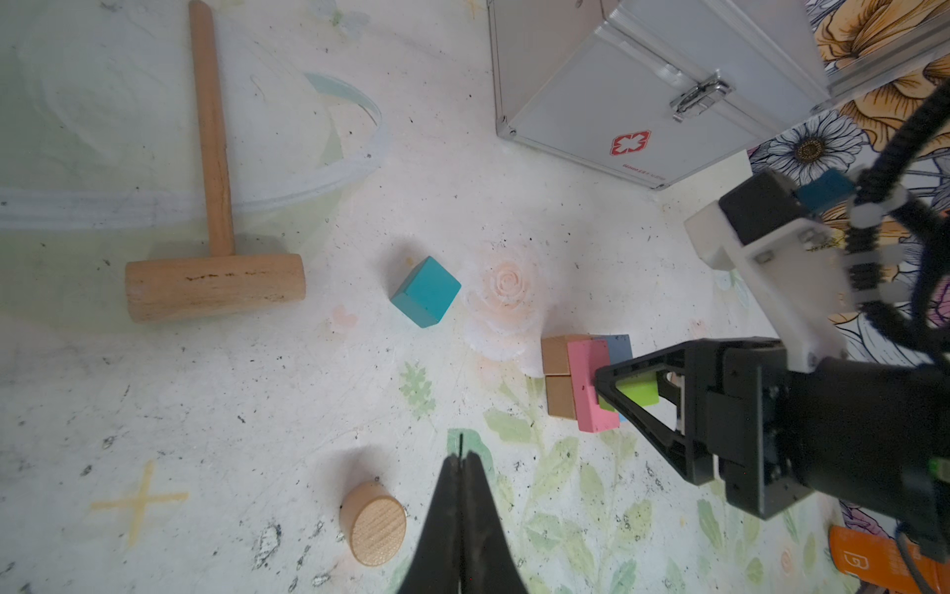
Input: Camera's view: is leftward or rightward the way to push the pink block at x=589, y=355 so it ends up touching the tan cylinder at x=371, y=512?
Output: leftward
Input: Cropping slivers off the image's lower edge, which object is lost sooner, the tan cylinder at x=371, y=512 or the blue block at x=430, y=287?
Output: the tan cylinder
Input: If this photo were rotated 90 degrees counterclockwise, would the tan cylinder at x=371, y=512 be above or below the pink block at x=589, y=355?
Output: below
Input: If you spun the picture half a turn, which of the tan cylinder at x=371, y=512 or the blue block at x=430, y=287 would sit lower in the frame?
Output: the blue block
